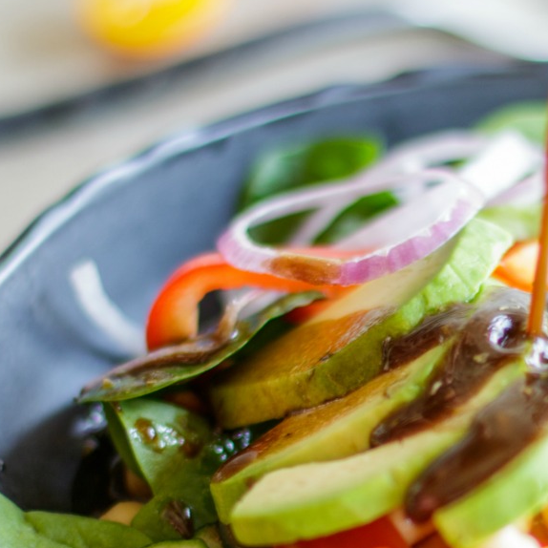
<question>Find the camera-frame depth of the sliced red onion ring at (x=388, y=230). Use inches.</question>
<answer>Somewhere near 16.1 in.</answer>
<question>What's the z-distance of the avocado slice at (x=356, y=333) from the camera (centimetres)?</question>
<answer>37.0 cm from the camera.</answer>
